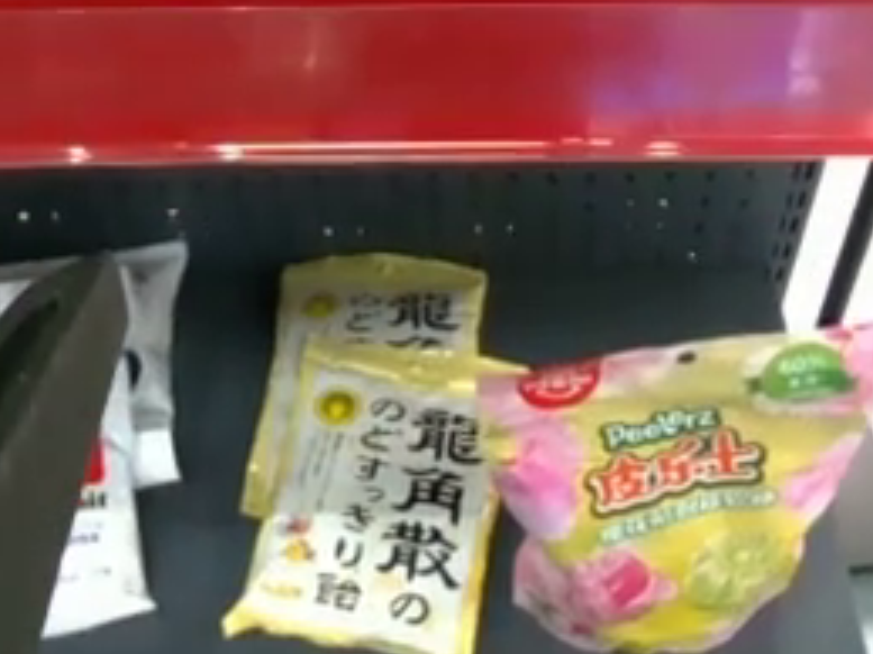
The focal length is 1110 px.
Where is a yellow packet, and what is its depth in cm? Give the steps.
Position in the image: (375, 534)
Edge pixels: (282, 484), (494, 522)
Apparent size = √((494 − 282)² + (522 − 484)²) = 215 px
True size ≈ 12.1 cm
Depth = focal length × true size / apparent size = 1110 × 12.1 / 215 = 62.5 cm
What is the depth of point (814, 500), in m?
0.524
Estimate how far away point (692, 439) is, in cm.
49.2
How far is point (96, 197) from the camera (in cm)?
71.8
